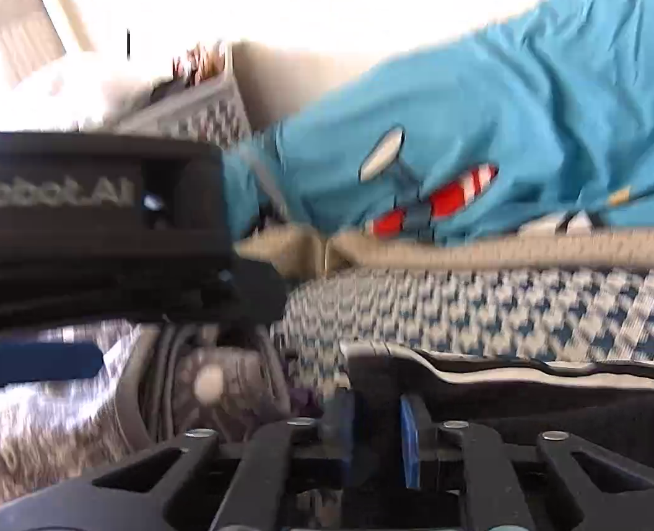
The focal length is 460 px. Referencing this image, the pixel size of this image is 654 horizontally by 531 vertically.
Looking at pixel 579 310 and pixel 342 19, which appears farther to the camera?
pixel 342 19

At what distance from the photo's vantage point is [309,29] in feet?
1.749

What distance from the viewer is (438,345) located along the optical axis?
10.61 inches

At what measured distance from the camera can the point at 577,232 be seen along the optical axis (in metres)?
0.262

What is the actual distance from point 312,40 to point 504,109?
0.323m

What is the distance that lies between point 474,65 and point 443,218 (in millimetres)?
130

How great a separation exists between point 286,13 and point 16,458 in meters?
0.570

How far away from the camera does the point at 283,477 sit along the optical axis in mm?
72

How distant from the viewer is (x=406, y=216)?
415 millimetres

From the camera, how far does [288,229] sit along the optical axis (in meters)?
0.502

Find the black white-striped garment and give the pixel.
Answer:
(648, 408)

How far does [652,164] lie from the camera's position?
22.8cm

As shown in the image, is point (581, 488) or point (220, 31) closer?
point (581, 488)

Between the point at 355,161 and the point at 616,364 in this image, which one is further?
the point at 355,161

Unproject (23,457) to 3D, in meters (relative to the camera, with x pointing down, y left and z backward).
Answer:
(0.089, 0.151, -0.175)

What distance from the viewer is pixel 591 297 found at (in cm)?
23.0

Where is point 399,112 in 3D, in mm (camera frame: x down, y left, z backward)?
(-136, -62, -390)

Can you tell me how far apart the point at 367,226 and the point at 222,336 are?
249 millimetres
